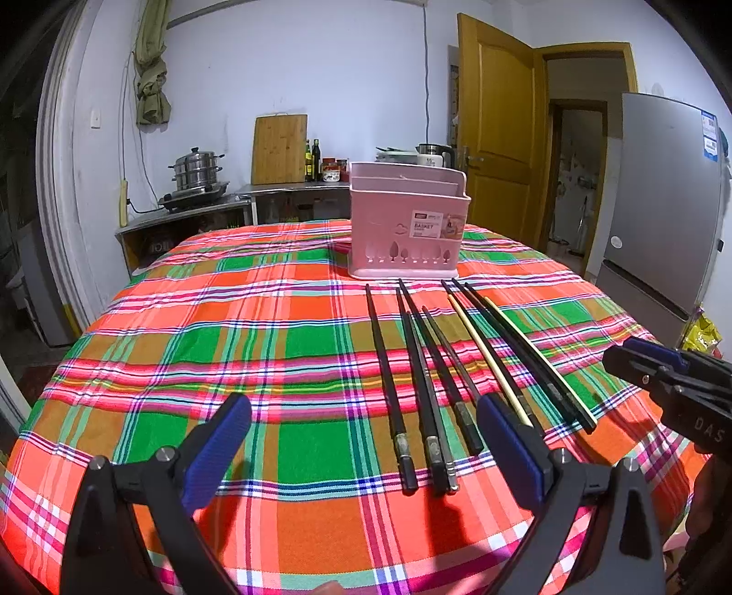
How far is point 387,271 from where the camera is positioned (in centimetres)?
34.6

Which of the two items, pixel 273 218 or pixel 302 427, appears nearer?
pixel 302 427

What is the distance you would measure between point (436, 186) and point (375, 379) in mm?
264

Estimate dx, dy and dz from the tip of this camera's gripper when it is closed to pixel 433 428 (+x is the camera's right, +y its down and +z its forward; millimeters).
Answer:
(44, 35, 28)

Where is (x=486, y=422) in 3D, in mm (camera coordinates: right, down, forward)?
(49, 42, 97)

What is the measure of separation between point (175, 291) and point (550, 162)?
11.921 feet

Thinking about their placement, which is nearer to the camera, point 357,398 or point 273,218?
point 357,398

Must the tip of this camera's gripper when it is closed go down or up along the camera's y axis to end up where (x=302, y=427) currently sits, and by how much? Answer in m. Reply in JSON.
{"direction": "down", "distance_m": 0.035}

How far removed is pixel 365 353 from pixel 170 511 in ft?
0.624

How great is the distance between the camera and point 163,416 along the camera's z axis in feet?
0.493

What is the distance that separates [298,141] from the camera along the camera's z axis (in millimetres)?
1380

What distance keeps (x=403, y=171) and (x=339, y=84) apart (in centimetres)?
153.4

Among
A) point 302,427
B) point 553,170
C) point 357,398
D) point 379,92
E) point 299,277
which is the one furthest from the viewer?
point 553,170

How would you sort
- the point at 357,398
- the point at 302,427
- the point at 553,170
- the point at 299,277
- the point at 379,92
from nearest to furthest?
the point at 302,427 → the point at 357,398 → the point at 299,277 → the point at 379,92 → the point at 553,170

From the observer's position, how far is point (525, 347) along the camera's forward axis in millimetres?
225

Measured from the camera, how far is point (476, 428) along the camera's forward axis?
0.516 feet

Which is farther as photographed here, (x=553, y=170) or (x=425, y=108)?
(x=553, y=170)

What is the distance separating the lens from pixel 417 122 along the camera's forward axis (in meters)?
1.531

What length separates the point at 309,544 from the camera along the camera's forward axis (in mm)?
99

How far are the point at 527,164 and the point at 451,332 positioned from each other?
6.381 feet

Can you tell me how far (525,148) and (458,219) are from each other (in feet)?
5.938

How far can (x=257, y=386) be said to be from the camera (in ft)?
0.621

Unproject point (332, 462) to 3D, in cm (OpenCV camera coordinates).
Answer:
(-1.6, 8.3, 14.2)

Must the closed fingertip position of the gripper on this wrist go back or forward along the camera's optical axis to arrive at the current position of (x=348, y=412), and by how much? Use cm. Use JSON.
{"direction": "forward", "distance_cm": 4.3}

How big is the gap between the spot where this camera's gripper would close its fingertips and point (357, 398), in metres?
0.058

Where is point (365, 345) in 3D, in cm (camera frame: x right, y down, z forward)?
(0.3, 2.6, 23.3)

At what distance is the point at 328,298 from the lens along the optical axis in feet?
0.976
